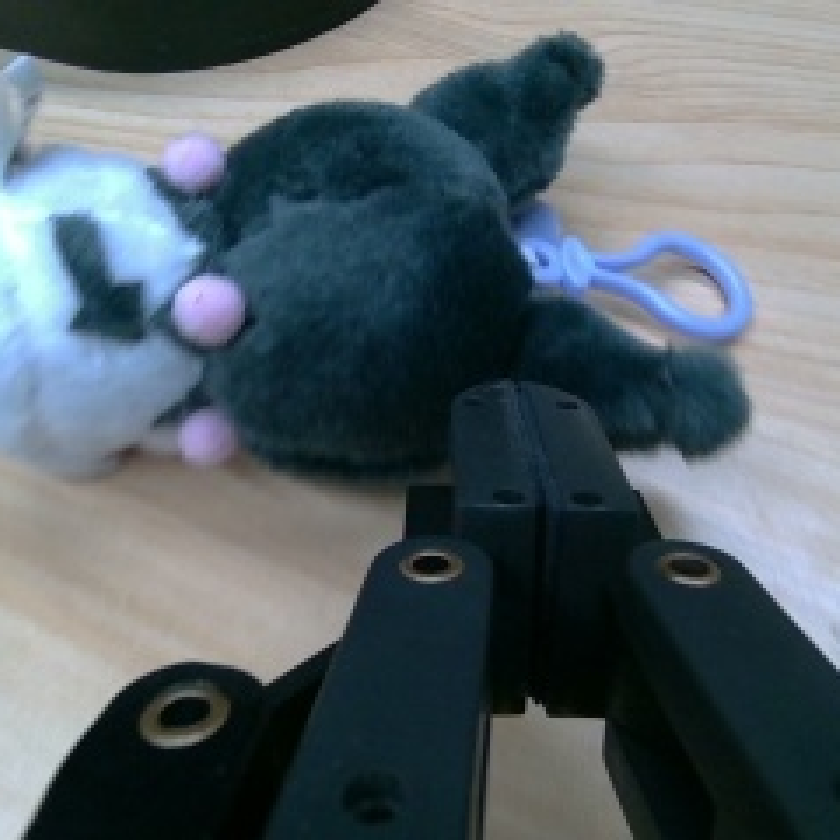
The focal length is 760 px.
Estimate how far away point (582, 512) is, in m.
0.078
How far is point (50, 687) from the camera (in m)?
0.128
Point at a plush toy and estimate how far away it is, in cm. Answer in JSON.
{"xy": [257, 299], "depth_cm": 11.6}
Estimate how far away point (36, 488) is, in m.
0.150
